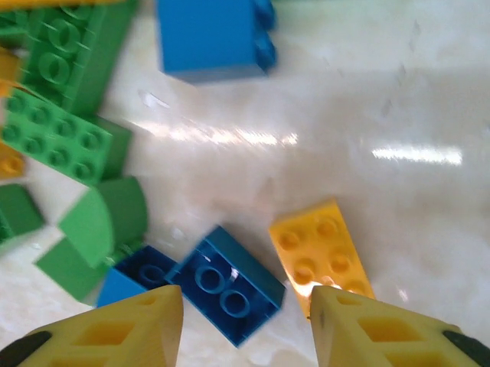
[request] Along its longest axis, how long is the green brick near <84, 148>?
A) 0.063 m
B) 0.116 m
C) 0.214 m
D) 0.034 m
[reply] A
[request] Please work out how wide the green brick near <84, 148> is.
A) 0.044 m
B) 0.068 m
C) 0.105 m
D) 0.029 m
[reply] D
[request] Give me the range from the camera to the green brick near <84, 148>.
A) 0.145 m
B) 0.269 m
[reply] A
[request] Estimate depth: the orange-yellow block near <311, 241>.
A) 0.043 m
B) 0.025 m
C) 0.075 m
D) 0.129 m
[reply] D
